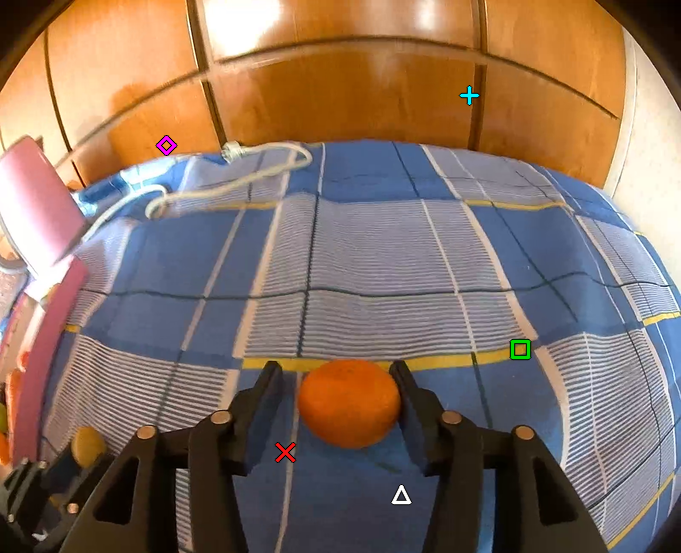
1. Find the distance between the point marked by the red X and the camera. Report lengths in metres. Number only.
0.102
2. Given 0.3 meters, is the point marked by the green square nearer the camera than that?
Yes.
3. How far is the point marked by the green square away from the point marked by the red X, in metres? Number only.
0.136
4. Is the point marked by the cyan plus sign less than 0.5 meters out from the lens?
Yes.
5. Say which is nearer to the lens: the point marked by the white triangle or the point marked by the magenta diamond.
point marked by the white triangle
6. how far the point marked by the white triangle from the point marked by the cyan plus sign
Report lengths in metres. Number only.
0.443
